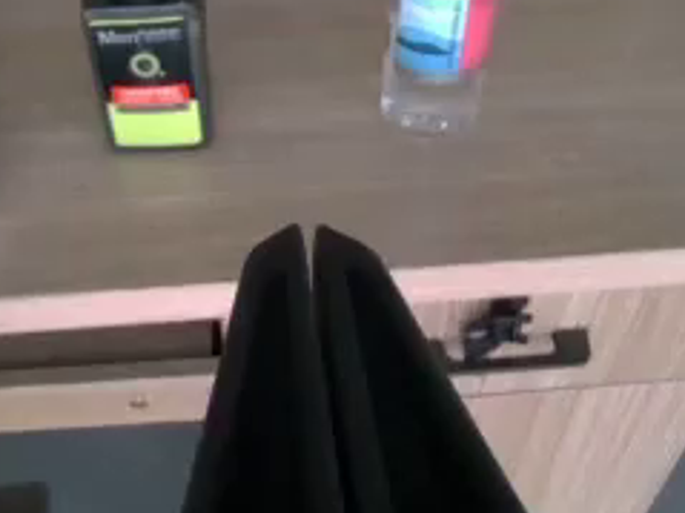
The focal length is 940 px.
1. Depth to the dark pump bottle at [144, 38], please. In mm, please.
501 millimetres
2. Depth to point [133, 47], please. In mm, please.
505 millimetres
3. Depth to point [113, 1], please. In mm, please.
489 millimetres
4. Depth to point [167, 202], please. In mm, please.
534 millimetres
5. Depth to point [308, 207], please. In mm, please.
538 millimetres
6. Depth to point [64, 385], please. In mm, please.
561 millimetres
